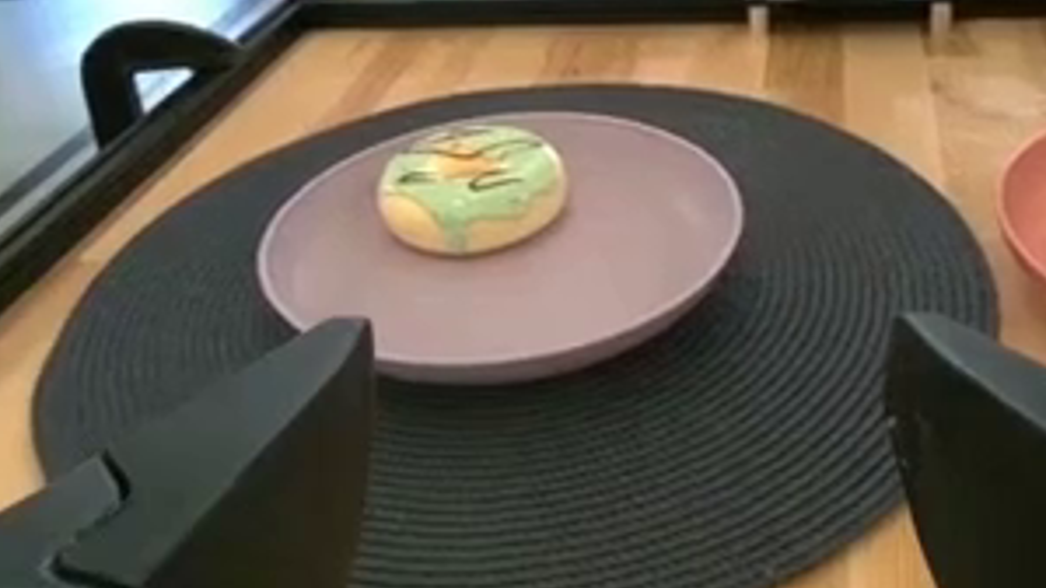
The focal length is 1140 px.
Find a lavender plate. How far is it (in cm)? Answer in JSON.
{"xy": [634, 250], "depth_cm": 47.3}
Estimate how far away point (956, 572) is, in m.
0.092
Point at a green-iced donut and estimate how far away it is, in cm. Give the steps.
Position in the image: (467, 190)
Opposite edges: (376, 190), (564, 190)
Span in pixels = 564 - 376 = 188 px
Physical span ≈ 8.1 cm
Depth = focal length · physical span / span in pixels = 1140 · 8.1 / 188 = 49.1 cm
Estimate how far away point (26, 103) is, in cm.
331.9
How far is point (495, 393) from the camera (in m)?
0.414
